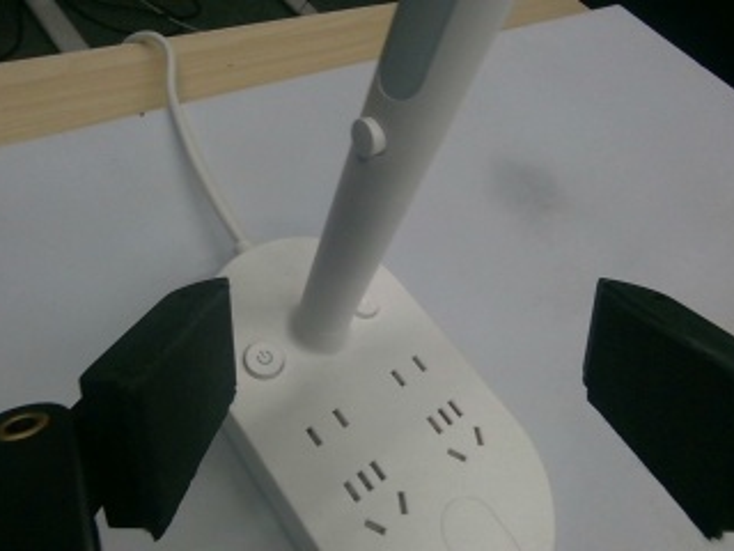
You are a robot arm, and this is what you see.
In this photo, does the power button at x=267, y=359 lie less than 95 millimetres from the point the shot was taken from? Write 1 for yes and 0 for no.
0
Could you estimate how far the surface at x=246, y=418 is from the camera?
About 185 millimetres from the camera.
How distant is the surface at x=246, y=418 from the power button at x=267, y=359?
Approximately 24 millimetres.
